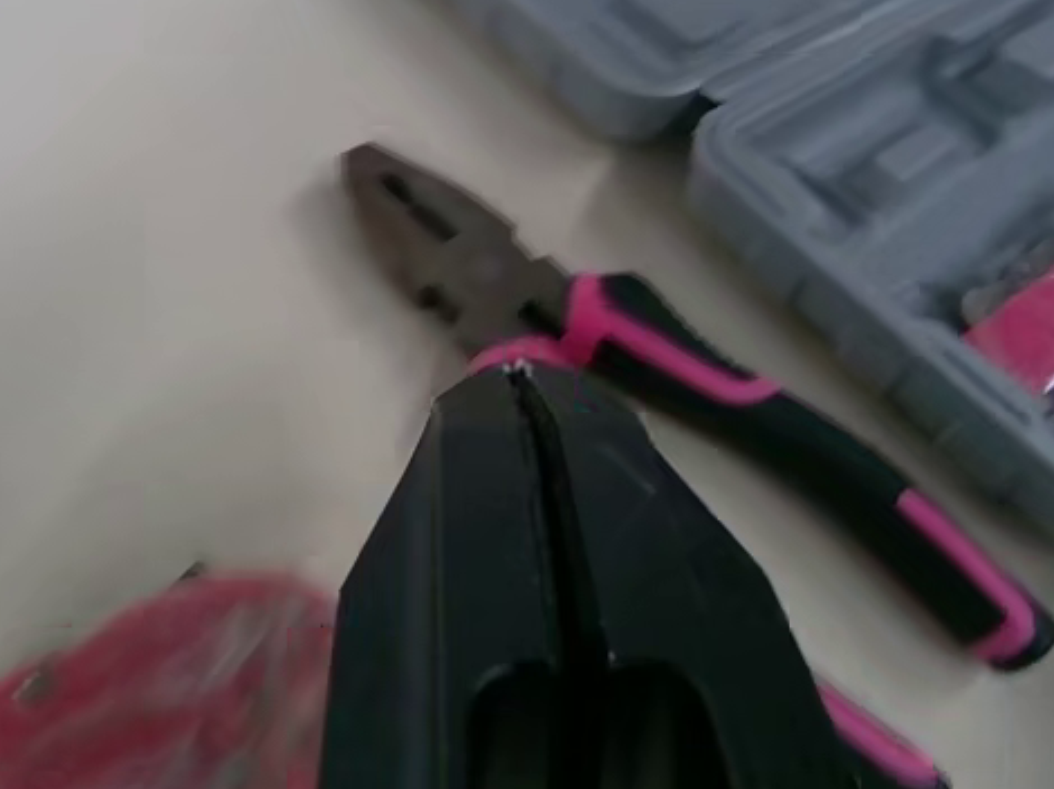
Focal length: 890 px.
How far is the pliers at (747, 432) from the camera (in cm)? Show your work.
True size ≈ 14.2 cm
Opposite edges: (355, 208), (1032, 596)
Size in pixels = √((1032 − 355)² + (596 − 208)²) = 780 px
Distance = focal length × true size ÷ size in pixels = 890 × 14.2 ÷ 780 = 16.2 cm
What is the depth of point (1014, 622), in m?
0.137
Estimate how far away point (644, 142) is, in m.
0.215
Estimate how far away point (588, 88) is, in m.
0.209
